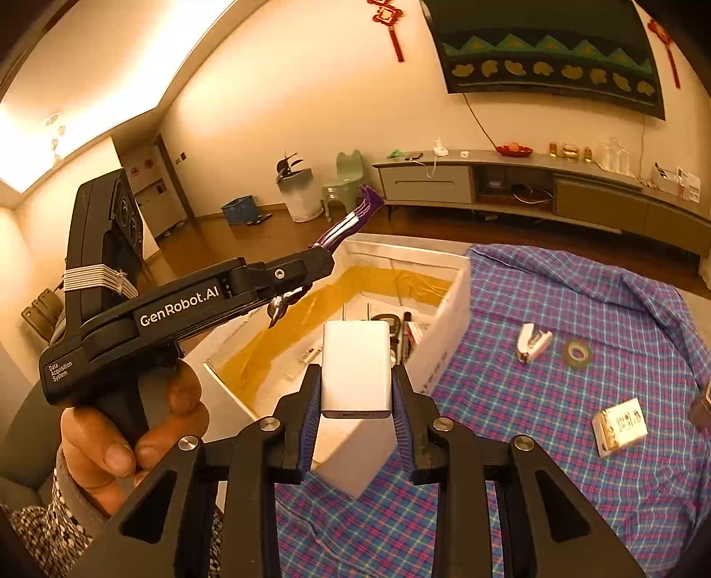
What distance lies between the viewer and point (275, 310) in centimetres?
20.1

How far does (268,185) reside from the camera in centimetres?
281.7

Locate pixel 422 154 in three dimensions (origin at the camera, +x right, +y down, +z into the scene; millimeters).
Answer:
(444, -955, 1562)

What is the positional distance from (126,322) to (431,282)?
14.93 inches

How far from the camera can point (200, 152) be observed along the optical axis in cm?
312.2

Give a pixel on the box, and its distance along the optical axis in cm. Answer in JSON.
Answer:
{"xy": [449, 307], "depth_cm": 29.1}

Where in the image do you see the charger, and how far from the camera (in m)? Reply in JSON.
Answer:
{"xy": [357, 365], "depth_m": 0.112}

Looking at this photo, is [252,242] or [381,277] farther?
[252,242]

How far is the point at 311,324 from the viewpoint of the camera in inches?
17.54

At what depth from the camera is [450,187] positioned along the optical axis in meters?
1.433

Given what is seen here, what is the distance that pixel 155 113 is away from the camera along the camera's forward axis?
2.772m

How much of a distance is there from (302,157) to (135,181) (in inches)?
156.50

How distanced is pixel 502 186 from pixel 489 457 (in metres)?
1.720

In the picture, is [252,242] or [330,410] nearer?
[330,410]

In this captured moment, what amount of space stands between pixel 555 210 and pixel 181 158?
504.7cm

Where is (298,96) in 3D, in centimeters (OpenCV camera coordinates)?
(-47.7, -176.9, 183.7)

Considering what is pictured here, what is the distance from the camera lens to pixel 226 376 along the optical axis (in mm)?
333

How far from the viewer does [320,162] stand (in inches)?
87.56

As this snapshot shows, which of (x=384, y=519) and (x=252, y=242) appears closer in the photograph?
(x=384, y=519)
